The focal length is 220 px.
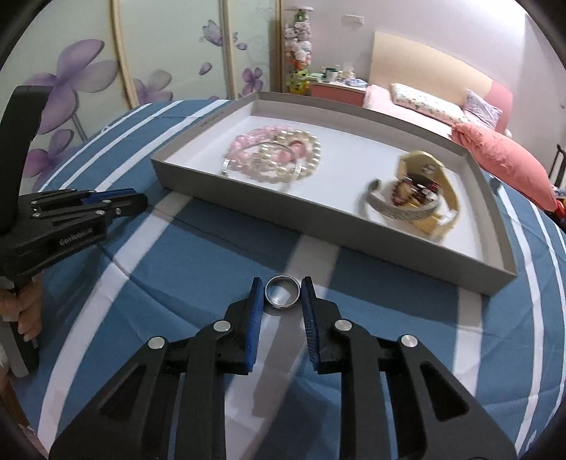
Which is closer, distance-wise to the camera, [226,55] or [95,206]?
[95,206]

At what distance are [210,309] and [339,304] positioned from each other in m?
0.08

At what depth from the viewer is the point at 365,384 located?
0.05 meters

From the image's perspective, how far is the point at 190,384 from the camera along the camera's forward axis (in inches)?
1.87

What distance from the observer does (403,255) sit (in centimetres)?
12.6

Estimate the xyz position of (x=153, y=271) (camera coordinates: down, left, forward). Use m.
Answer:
(0.030, 0.093, 0.135)

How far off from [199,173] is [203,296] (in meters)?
0.09

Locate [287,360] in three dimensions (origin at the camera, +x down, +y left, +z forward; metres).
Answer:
(0.070, -0.002, 0.102)

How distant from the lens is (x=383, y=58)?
1.29m

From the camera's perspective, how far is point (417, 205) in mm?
145

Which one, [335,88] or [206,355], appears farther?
[335,88]

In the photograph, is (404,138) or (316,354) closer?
(316,354)

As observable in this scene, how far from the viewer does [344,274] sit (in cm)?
13.5

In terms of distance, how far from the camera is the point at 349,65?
146.1 centimetres

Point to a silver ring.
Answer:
(282, 293)

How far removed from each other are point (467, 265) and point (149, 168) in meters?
0.32

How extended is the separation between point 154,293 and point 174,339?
0.118 feet

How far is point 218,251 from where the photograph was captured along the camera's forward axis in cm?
14.7
